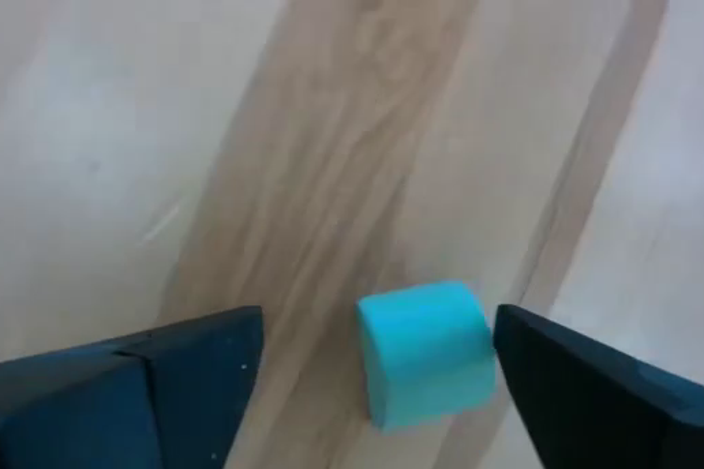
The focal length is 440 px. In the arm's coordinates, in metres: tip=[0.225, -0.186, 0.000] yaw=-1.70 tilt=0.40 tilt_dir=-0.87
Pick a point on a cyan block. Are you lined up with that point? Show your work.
Cyan block: pixel (426, 351)
Spot straight below the gripper: (377, 326)
Offset right in the image ≈ 0.011 m
Offset up in the image ≈ -0.006 m
Image right, in the arm's axes = (cos(yaw), sin(yaw)) = (cos(-1.70), sin(-1.70)) = (-0.129, -0.992)
Image up, in the arm's axes = (-sin(yaw), cos(yaw)) = (0.992, -0.129)
Move = offset right · image right + offset up · image up = 0.011 · (-0.129, -0.992) + (-0.006) · (0.992, -0.129) = (-0.007, -0.010) m
Goal = tip + move = (0.225, -0.186) + (-0.007, -0.010) = (0.218, -0.196) m
Length of the move = √((-0.007)² + (-0.010)²) = 0.012 m
Lined up (within 0.02 m)? 0.012 < 0.02, so yes
